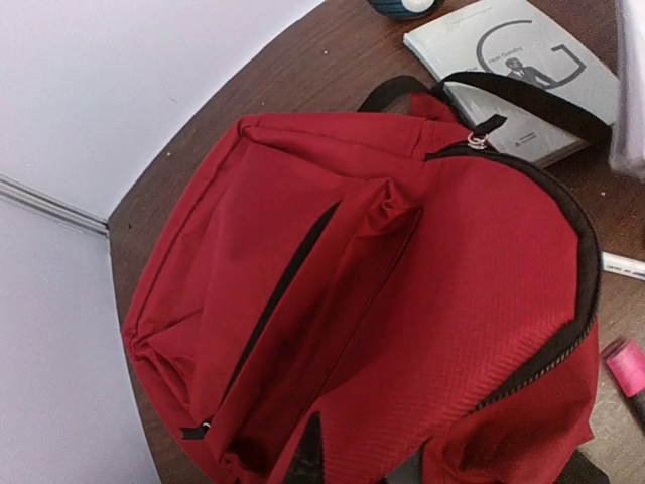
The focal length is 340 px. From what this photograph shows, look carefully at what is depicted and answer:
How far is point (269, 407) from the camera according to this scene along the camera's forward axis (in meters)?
0.22

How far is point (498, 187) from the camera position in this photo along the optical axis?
15.8 cm

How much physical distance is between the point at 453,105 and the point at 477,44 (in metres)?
0.08

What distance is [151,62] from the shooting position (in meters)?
0.43

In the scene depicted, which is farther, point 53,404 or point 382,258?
point 53,404

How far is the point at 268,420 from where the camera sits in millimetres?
216

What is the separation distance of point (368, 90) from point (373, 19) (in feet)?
0.47

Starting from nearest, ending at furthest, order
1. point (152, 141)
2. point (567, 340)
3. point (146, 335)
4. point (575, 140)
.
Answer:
1. point (567, 340)
2. point (575, 140)
3. point (146, 335)
4. point (152, 141)

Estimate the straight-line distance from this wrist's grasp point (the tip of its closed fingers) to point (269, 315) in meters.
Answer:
0.12

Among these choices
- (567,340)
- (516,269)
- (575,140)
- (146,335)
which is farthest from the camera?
(146,335)

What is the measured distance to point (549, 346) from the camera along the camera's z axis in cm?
10.3

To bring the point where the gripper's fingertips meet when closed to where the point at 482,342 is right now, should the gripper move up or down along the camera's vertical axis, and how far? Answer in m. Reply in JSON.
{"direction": "up", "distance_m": 0.021}

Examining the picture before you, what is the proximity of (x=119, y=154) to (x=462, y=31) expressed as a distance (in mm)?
579

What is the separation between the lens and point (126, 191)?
1.925 feet

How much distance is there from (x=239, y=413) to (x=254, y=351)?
0.156 feet

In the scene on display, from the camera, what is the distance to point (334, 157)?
0.27 meters

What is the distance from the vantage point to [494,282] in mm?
124

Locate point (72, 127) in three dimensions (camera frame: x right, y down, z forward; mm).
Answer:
(-440, -211, 434)

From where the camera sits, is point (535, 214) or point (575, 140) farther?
point (575, 140)

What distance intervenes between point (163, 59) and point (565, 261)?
1.904ft

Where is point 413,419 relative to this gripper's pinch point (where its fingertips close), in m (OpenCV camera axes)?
(0.025, 0.001, 0.005)

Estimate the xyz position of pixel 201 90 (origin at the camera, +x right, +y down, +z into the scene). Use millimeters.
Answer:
(-226, -281, 515)

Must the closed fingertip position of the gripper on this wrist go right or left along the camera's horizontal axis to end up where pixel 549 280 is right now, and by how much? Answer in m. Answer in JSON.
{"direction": "right", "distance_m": 0.086}

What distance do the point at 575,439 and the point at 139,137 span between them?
2.279 feet

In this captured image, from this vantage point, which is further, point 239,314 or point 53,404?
point 53,404

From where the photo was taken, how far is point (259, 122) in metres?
0.32

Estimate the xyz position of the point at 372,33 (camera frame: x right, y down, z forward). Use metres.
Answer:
(0.054, -0.285, 0.379)
